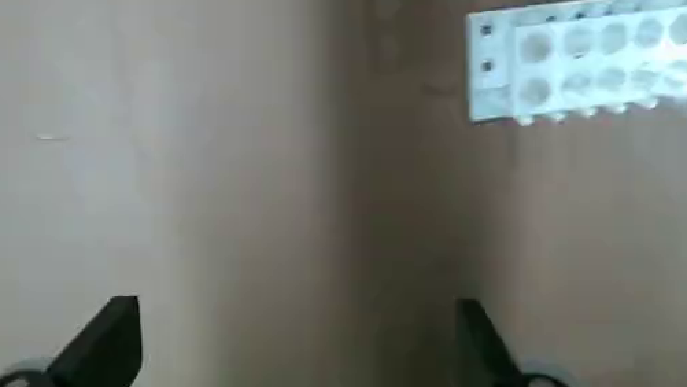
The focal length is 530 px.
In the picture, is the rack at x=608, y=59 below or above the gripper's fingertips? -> above
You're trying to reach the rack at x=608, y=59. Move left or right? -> right
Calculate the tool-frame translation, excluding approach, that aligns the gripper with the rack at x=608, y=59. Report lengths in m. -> 0.214 to the right, 0.075 up
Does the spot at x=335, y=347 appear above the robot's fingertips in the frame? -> no
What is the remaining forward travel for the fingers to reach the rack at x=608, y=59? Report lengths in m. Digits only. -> 0.257
